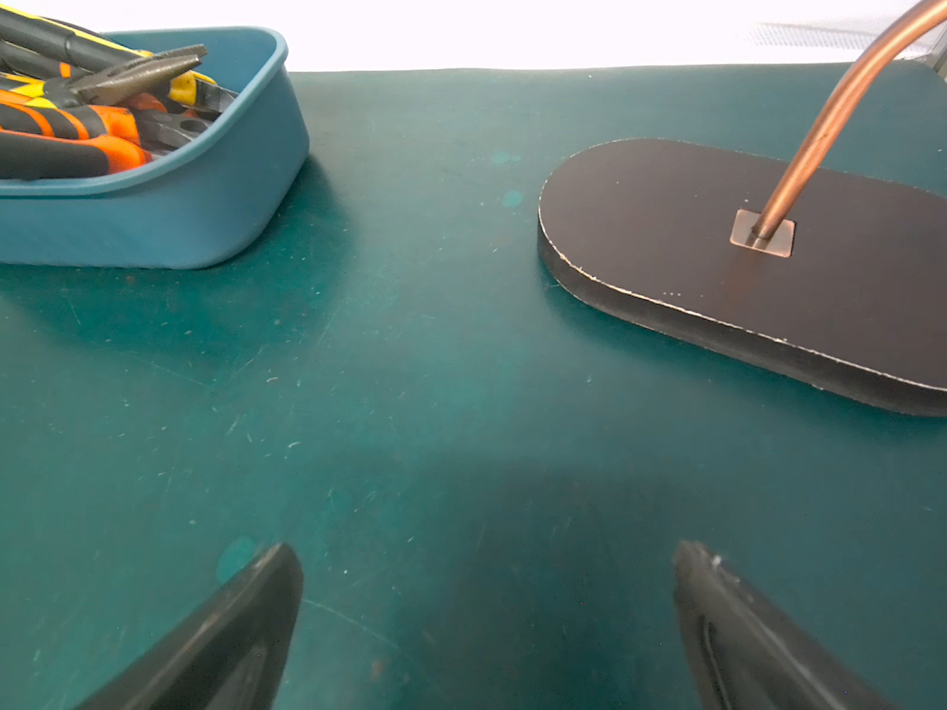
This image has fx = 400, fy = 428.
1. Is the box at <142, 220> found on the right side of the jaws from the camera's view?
no
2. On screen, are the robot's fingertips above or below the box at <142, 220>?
below
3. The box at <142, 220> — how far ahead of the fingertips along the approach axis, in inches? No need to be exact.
approximately 6 in
